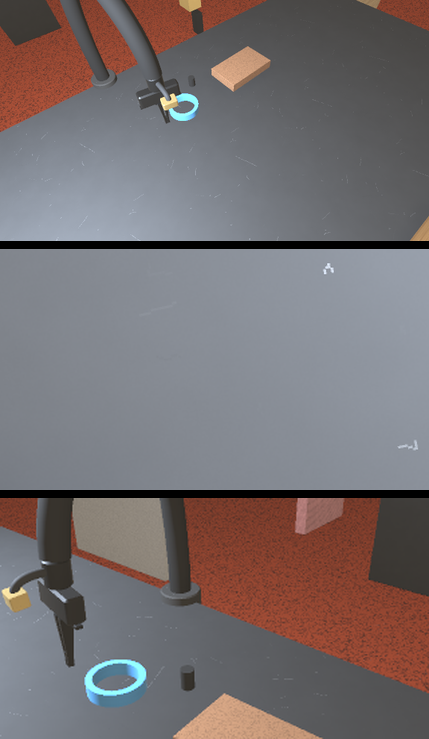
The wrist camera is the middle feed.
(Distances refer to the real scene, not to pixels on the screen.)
Point (125, 260) and point (12, 385) are 46 mm apart.
Point (132, 282) lies at roughly 162 mm from the camera.
The 3D distance between point (258, 266) and point (58, 477) comes to 80 mm.
The camera's distance to point (12, 385) comes out to 166 mm.
In camera coordinates, point (58, 477) has a depth of 169 mm.
